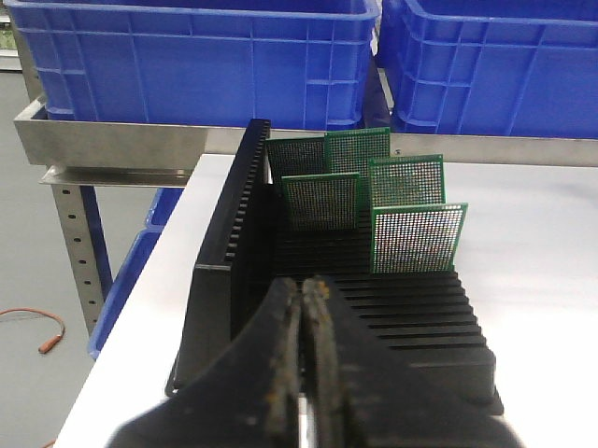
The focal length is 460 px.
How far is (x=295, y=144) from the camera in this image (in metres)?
0.42

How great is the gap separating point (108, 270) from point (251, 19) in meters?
0.61

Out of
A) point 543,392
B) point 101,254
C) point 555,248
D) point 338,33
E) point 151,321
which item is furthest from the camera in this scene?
point 101,254

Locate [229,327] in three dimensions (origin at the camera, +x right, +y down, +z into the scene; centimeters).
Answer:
(-4.1, 7.2, 26.5)

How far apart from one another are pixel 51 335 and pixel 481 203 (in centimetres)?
122.4

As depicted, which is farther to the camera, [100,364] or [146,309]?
[146,309]

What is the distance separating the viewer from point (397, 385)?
6.9 cm

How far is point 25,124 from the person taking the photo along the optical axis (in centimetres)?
58.7

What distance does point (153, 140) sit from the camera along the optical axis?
23.64 inches

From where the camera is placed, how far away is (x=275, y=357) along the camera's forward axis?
80mm

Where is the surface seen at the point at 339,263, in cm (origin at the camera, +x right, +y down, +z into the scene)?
(3.2, 4.8, 36.2)

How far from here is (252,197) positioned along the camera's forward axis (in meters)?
0.34

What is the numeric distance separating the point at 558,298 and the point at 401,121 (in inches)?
12.08

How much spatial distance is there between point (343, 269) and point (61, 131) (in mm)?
439

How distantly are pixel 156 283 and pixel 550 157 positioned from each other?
1.702ft

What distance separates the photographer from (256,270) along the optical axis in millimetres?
358

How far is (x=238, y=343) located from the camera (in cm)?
8.6

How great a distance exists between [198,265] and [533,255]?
0.33 m

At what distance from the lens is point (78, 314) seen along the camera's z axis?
53.01 inches

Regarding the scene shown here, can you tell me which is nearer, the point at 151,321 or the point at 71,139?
the point at 151,321

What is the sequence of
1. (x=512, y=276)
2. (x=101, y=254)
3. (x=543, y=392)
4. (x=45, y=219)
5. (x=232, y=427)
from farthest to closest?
1. (x=45, y=219)
2. (x=101, y=254)
3. (x=512, y=276)
4. (x=543, y=392)
5. (x=232, y=427)

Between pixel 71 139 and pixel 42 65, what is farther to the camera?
pixel 71 139

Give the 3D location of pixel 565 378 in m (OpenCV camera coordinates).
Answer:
(0.177, 0.117, 0.307)
